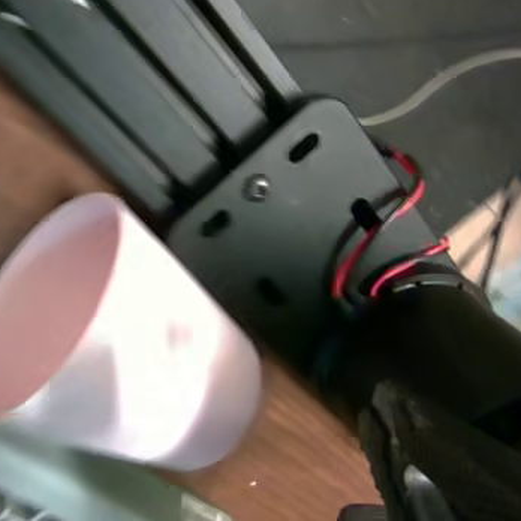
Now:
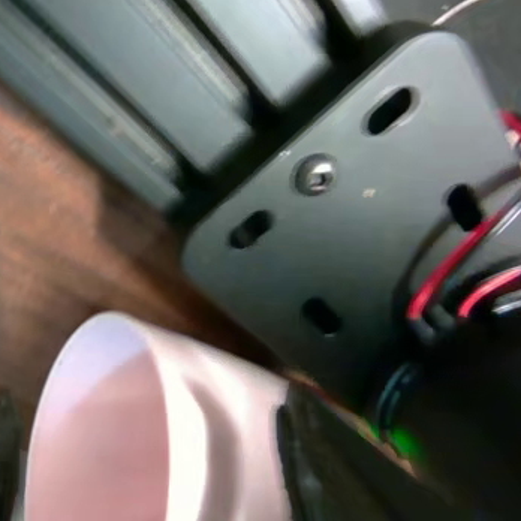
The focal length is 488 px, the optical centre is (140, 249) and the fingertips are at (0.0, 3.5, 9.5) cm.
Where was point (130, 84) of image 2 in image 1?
[140, 129]
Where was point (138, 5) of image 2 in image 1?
[143, 79]
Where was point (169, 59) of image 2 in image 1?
[164, 114]
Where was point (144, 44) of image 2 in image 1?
[148, 104]
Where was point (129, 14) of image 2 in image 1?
[138, 85]
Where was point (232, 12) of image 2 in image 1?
[204, 86]
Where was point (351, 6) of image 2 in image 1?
[276, 82]
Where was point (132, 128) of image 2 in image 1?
[140, 157]
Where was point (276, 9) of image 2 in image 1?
[233, 85]
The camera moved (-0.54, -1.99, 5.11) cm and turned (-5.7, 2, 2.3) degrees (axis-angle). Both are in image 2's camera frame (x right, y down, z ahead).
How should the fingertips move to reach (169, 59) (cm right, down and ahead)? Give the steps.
Match in image 1: (164, 114)
Lens distortion: small
Without the rotation = (164, 114) rotated by (5.7, -2, -2.3) degrees = (141, 60)
Parallax in x = 141 − 169 = -28 px
Pixels from centre = 141 − 140 = 1 px
Depth = (focal length × move right − pixels from centre × move ahead) ÷ parallax = (488 × (-0.54) − 1 × 5.11) ÷ (-28) = (-263.52 − 5.11) ÷ (-28) = -268.63 ÷ (-28) = 9.6 cm
Right of the camera = (x − centre x) × depth ÷ focal length = (169 − 140) × 9.6 ÷ 488 = 0.6 cm
Down from the camera = (y − centre y) × depth ÷ focal length = (59 − 249) × 9.6 ÷ 488 = -3.7 cm
From the fingertips = (right, down, depth) − fingertips = (0.6, -3.7, 9.6) − (0.0, 3.5, 9.5) = (0.6, -7.2, 0.1) cm
Would the fingertips close on that exact spot? no
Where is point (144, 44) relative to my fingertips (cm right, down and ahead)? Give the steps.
Match in image 1: (148, 104)
Lens distortion: small
Without the rotation = (148, 104) rotated by (5.7, -2, -2.3) degrees = (124, 49)
Parallax in x = 124 − 144 = -20 px
Pixels from centre = 124 − 140 = -16 px
Depth = (focal length × move right − pixels from centre × move ahead) ÷ parallax = (488 × (-0.54) − (-16) × 5.11) ÷ (-20) = (-263.52 − (-81.76)) ÷ (-20) = -181.76 ÷ (-20) = 9.1 cm
Right of the camera = (x − centre x) × depth ÷ focal length = (144 − 140) × 9.1 ÷ 488 = 0.1 cm
Down from the camera = (y − centre y) × depth ÷ focal length = (44 − 249) × 9.1 ÷ 488 = -3.8 cm
From the fingertips = (right, down, depth) − fingertips = (0.1, -3.8, 9.1) − (0.0, 3.5, 9.5) = (0.1, -7.3, -0.4) cm
Would the fingertips close on that exact spot? no
